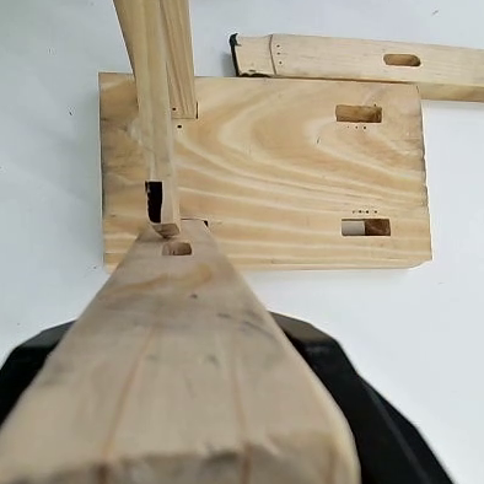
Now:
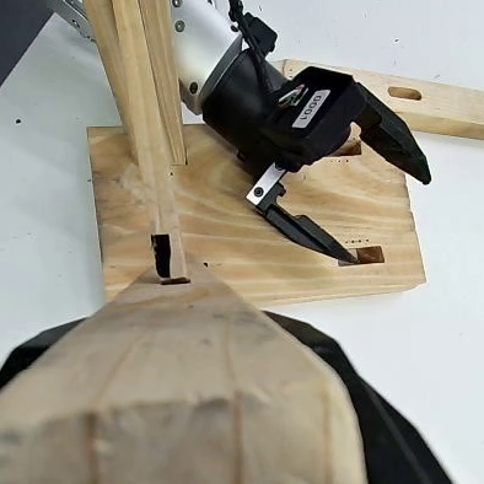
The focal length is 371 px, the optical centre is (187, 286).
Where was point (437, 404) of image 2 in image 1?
[409, 351]
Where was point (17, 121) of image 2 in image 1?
out of view
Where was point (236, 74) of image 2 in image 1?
moved
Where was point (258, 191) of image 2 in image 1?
moved
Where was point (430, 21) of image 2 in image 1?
out of view
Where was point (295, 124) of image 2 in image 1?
moved
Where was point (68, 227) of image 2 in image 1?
[43, 164]
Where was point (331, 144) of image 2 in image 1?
moved
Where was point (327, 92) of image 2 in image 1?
moved
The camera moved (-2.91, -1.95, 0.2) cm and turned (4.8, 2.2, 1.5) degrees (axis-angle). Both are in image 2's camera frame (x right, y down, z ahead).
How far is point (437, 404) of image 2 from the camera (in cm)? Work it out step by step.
Match in image 1: (409, 351)
Lens distortion: small
With the camera's turn undone = (409, 351) rotated by (-4.8, -2.2, -1.5) degrees = (396, 376)
Shift in x = 396 - 437 = -41 px
Pixels from centre = 396 - 187 = 209 px
Depth = (focal length * move right - pixels from centre * move ahead) / shift = (371 * (-2.91) - 209 * 0.2) / (-41) = (-1079.61 - 41.8) / (-41) = -1121.41 / (-41) = 27.4 cm
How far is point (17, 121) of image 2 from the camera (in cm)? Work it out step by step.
Match in image 1: out of view, so can't triangulate
Depth ≈ 27.5 cm
